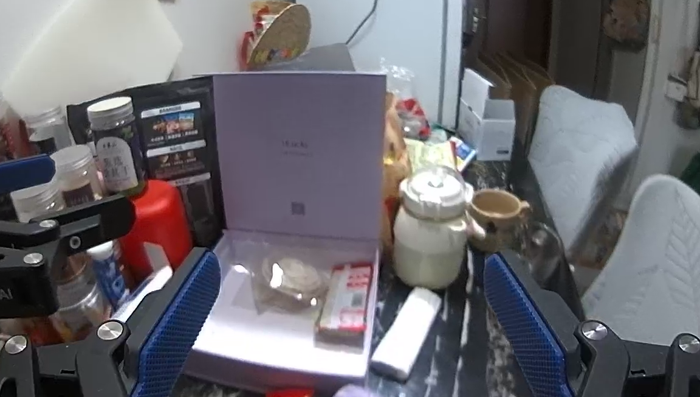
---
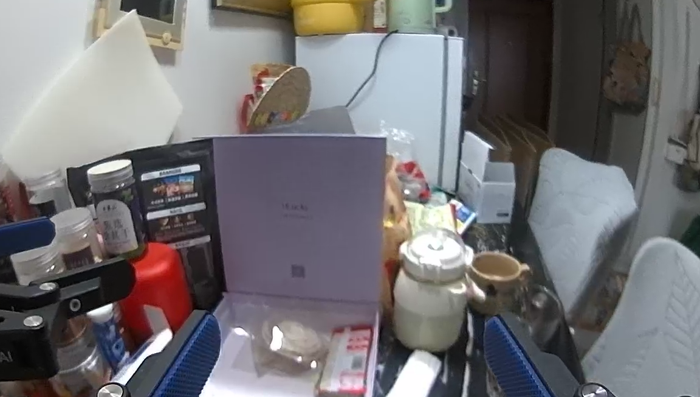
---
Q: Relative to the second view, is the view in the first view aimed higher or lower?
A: Lower.
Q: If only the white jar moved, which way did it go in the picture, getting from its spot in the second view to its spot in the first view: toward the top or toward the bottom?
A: Toward the top.
